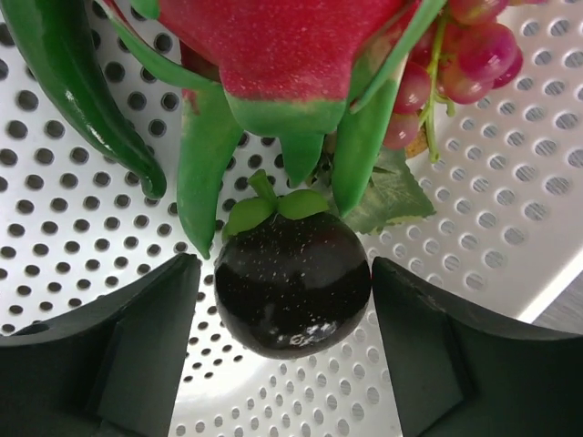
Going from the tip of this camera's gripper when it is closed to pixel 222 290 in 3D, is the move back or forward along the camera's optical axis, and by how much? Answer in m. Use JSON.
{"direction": "back", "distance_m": 0.020}

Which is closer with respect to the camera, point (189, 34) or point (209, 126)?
point (189, 34)

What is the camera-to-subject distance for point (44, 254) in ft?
0.508

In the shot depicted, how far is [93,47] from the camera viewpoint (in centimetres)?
11.7

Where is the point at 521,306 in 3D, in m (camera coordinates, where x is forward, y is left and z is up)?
(0.128, -0.083, -0.031)

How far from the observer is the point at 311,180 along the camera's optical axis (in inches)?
6.70

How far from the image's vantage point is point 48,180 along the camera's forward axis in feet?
0.464

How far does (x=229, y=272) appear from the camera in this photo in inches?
5.04

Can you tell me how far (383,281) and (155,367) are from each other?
3.19 inches

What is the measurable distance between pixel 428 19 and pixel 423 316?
7.1cm

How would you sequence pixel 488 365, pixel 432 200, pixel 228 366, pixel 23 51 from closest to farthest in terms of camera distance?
pixel 488 365
pixel 23 51
pixel 432 200
pixel 228 366

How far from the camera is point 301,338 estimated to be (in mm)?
121

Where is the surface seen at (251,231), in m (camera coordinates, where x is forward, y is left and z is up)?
(0.133, 0.015, -0.004)

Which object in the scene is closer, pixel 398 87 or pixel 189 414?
pixel 398 87

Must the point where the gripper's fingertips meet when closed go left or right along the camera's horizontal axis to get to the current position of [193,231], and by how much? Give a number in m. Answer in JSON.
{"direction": "left", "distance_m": 0.038}

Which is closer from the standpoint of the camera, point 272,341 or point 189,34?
point 189,34

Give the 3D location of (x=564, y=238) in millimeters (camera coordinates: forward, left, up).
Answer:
(124, -95, -6)

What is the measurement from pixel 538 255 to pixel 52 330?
5.88 inches

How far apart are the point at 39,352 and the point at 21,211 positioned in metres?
0.118

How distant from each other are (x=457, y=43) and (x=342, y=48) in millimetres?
69

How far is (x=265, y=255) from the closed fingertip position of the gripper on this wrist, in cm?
2.7

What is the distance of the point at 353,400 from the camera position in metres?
0.169

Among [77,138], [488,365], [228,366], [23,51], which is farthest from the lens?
[228,366]

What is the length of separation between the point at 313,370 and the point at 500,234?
0.116m

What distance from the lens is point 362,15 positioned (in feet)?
0.232

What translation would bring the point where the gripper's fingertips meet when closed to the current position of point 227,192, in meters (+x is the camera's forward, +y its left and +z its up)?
(0.015, 0.027, 0.031)

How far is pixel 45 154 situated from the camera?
0.137 metres
